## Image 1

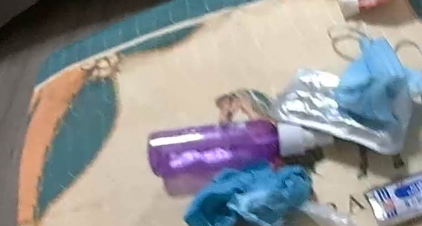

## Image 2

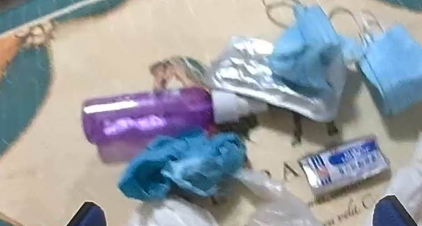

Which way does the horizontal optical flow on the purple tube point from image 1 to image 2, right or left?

Left

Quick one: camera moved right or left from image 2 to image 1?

Left

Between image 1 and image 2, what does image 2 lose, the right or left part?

Left

